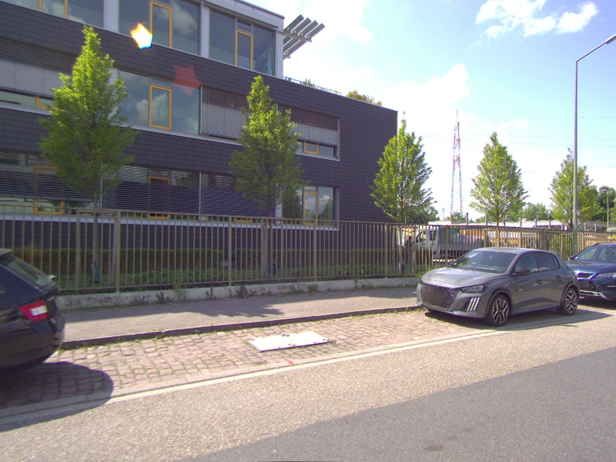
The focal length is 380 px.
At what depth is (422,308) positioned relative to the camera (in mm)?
8325

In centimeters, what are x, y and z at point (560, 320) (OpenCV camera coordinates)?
(486, 167, 742)

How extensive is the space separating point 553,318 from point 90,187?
34.4ft

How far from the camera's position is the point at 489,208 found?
16.0 meters

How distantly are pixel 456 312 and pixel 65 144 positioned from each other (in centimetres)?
942

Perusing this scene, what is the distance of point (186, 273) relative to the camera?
8.86 meters

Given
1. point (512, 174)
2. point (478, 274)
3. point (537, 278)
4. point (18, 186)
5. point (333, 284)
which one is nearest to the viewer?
point (478, 274)

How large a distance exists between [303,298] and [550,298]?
536 cm

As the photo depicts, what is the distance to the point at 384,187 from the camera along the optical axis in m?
13.6

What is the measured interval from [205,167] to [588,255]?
1498 centimetres

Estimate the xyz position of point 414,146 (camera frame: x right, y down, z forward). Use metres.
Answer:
(3.75, -2.85, 13.46)

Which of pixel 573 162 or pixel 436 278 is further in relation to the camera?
pixel 573 162

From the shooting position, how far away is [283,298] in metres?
8.41

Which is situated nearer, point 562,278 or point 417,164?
point 562,278

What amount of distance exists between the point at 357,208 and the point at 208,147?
9315 millimetres

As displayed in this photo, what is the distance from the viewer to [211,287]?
881 cm

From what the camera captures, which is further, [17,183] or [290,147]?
[17,183]

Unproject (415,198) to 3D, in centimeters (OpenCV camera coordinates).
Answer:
(392, -113, 1393)

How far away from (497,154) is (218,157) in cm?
1203

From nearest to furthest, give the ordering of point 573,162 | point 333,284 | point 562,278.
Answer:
1. point 562,278
2. point 333,284
3. point 573,162

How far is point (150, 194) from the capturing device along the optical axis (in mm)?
16088

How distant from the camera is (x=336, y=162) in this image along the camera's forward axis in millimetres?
21650

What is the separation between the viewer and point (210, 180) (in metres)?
17.6
